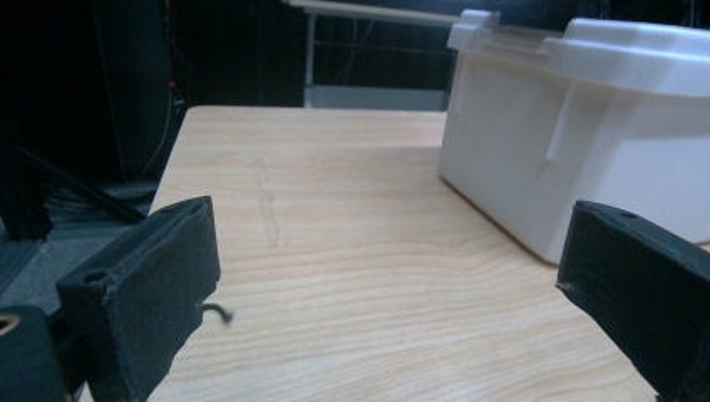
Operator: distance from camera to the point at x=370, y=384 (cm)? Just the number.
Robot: 15.3
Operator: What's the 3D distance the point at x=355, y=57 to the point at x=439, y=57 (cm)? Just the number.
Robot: 44.0
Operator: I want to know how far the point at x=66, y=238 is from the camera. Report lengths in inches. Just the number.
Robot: 48.8
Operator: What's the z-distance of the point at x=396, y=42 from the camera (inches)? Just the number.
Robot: 69.6
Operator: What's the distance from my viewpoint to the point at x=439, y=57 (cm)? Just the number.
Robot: 185.1
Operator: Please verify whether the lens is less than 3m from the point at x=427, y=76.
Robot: Yes
